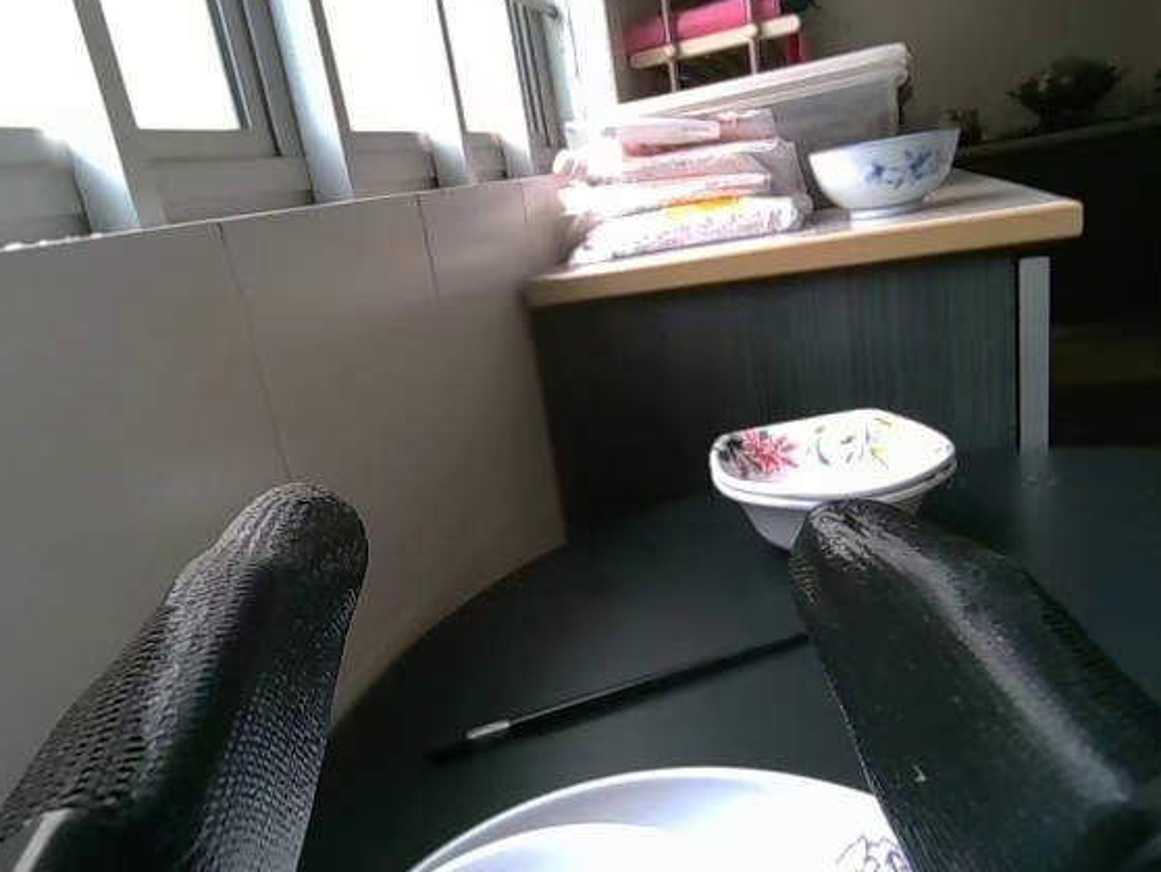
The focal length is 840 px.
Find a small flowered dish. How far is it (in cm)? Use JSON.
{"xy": [847, 454], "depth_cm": 56.2}
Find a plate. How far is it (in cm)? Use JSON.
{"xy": [797, 856], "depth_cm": 26.2}
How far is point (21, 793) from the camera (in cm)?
5.9
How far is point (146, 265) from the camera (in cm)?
34.2
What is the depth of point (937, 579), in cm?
7.3
